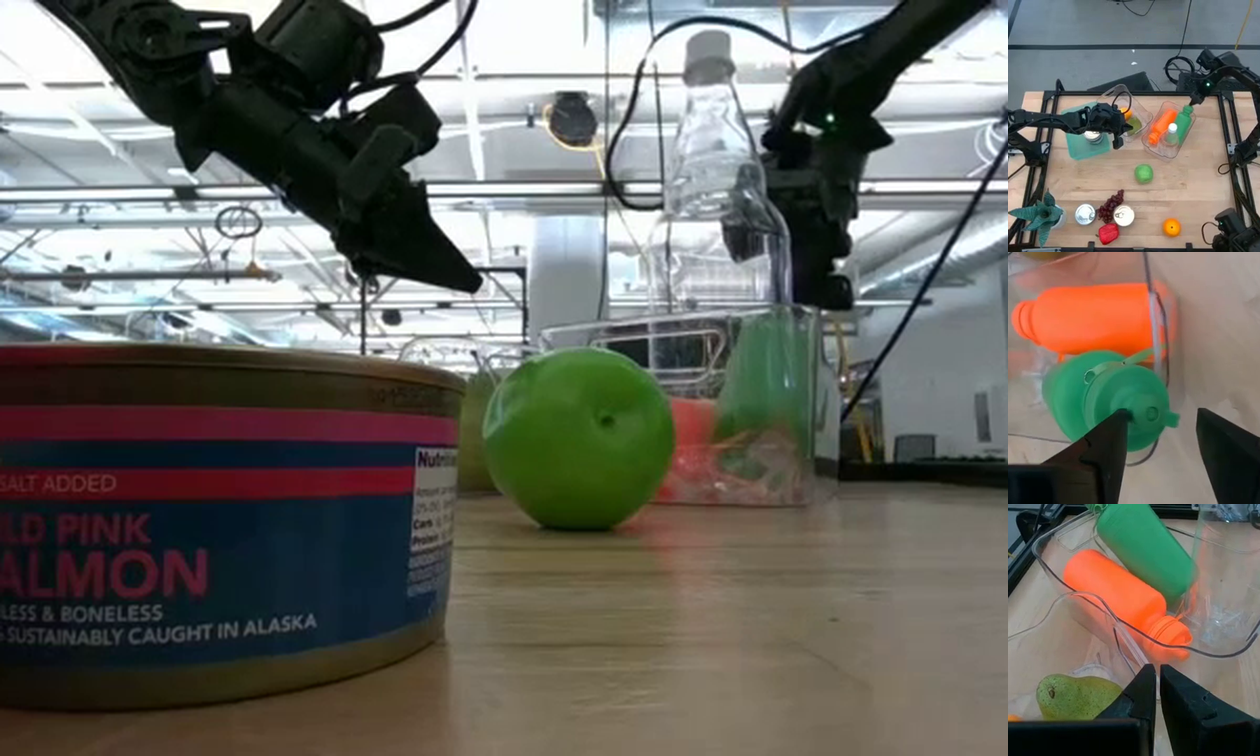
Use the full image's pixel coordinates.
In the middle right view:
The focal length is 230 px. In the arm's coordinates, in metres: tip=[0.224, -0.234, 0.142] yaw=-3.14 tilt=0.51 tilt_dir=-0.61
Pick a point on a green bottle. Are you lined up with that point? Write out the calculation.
Green bottle: at (1100, 403)
Spot straight below the gripper: (1161, 417)
Gap right in the image ≈ -0.028 m
Gap up in the image ≈ 0.007 m
Image right, in the arm's axes = (cos(yaw), sin(yaw)) = (cos(-3.14), sin(-3.14)) = (-1.000, -0.002)
Image up, in the arm's axes = (-sin(yaw), cos(yaw)) = (0.002, -1.000)
Move = gap right × image right + gap up × image up = -0.028 × (-1.000, -0.002) + 0.007 × (0.002, -1.000) = (0.028, -0.007) m
New position = tip + move = (0.224, -0.234) + (0.028, -0.007) = (0.252, -0.241) m
Distance to move = √(0.028² + (-0.007)²) = 0.029 m
Lined up (within 0.02 m)? 0.029 ≥ 0.02, so no
